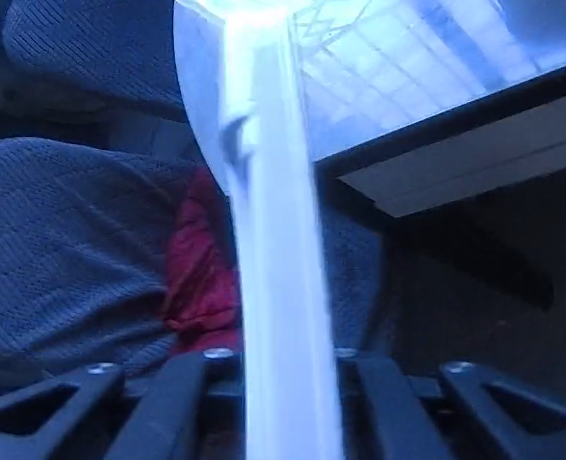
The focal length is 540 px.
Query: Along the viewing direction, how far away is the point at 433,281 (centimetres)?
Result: The point at 433,281 sits about 104.0 centimetres away.
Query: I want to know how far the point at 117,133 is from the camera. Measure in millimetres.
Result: It's roughly 1441 millimetres from the lens.
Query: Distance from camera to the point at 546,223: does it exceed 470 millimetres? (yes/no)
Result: Yes
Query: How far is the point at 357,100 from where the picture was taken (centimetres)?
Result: The point at 357,100 sits about 29.2 centimetres away.
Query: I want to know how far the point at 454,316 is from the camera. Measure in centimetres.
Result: Estimated at 99.2 centimetres.
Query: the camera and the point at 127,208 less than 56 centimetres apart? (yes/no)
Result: No
